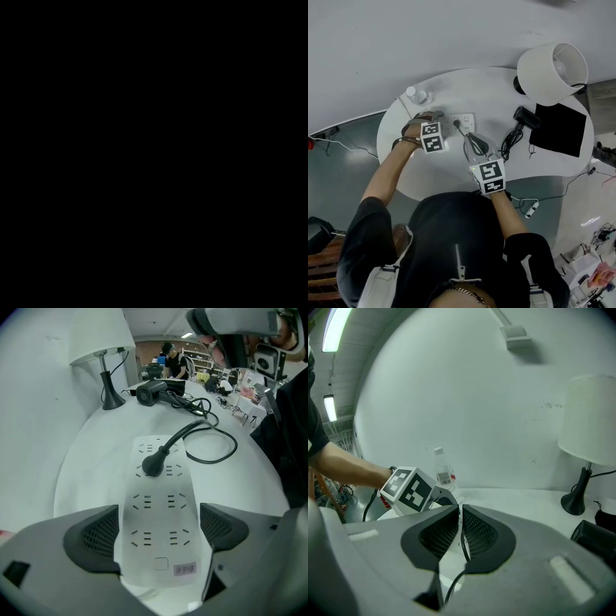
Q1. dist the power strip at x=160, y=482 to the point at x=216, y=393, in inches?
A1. 143.4

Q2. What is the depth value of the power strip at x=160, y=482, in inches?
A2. 4.7

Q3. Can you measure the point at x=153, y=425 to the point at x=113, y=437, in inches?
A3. 4.0

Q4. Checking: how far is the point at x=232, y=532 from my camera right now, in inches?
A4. 1.4

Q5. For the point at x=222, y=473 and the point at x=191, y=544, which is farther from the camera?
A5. point at x=222, y=473

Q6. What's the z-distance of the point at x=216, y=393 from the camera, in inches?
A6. 84.5

